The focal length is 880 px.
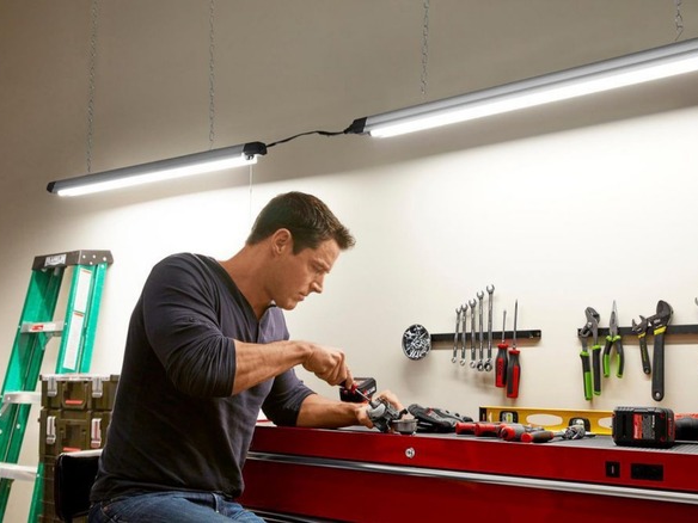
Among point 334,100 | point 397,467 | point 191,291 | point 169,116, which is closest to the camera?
point 191,291

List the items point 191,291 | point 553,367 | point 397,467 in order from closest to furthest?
point 191,291 → point 397,467 → point 553,367

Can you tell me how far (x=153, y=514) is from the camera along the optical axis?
6.71ft

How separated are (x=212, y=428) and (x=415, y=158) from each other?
2.04 meters

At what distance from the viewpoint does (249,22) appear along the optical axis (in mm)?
4673

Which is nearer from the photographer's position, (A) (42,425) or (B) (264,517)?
(B) (264,517)

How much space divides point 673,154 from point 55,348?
377cm

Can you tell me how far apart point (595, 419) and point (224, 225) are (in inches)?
94.8

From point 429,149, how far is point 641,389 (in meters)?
1.40

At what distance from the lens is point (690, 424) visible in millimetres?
2399

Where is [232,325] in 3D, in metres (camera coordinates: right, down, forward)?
(-0.30, 0.17, 2.31)

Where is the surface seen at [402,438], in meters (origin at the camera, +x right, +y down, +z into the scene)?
(0.16, 0.52, 2.58)

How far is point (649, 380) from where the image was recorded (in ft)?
10.3

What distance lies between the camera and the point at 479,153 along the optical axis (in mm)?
3718

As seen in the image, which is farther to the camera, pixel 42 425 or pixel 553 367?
pixel 42 425

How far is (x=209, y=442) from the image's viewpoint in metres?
2.22

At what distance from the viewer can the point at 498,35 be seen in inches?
146

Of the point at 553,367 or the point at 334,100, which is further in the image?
the point at 334,100

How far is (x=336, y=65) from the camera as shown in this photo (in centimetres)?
426

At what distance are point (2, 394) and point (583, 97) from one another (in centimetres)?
359

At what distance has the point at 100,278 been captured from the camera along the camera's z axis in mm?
5122

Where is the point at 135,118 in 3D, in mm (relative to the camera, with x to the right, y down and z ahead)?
(-1239, -830, 5178)

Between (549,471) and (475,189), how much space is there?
1.71 metres
